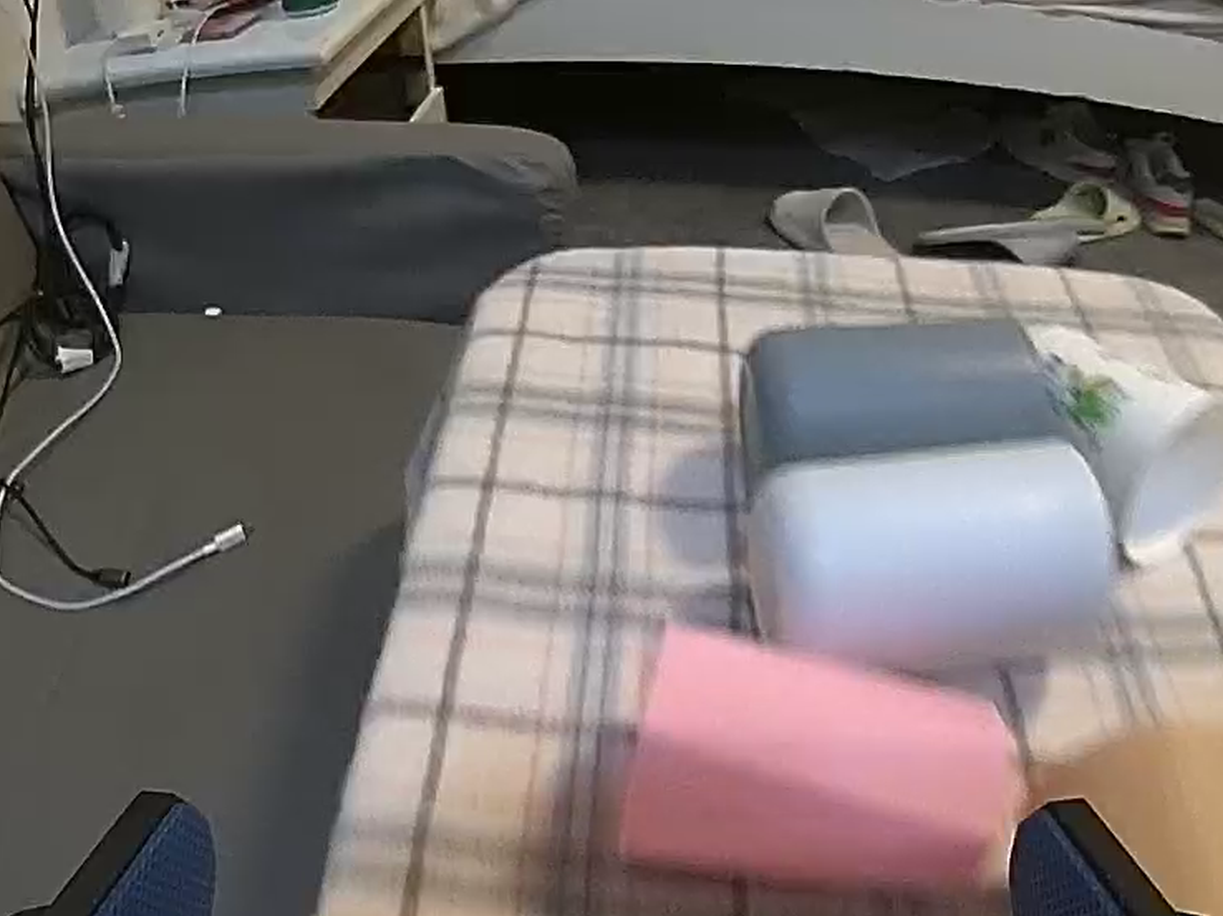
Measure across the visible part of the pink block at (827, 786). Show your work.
True size ≈ 5.8 cm
Edge pixels: (810, 882), (850, 664)
Size in the image = √((850 − 810)² + (882 − 664)²) = 222 px
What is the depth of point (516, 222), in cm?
78.4
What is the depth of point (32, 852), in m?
0.486
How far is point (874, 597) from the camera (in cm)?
27.8
